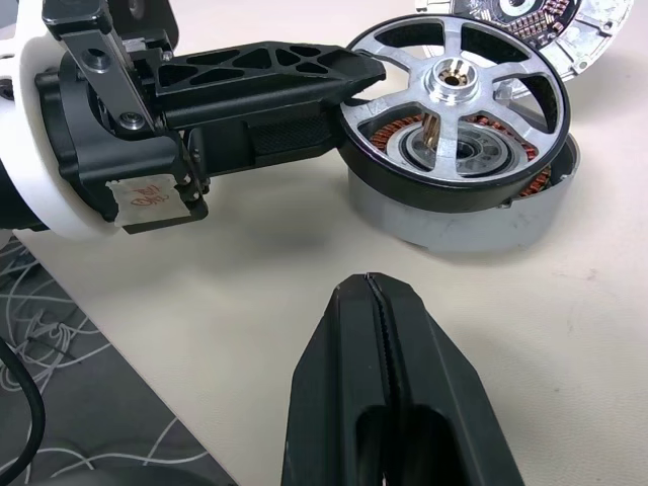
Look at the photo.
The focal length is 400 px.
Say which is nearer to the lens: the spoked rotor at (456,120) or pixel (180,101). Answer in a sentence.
Of pixel (180,101) and the spoked rotor at (456,120), the one nearer the lens is pixel (180,101).
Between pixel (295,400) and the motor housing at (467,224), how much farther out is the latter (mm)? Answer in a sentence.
Compared with pixel (295,400), the motor housing at (467,224) is farther from the lens by 85 mm.
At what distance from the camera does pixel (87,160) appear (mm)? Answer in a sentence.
Relative to the camera, pixel (87,160) sits at a depth of 106 mm.
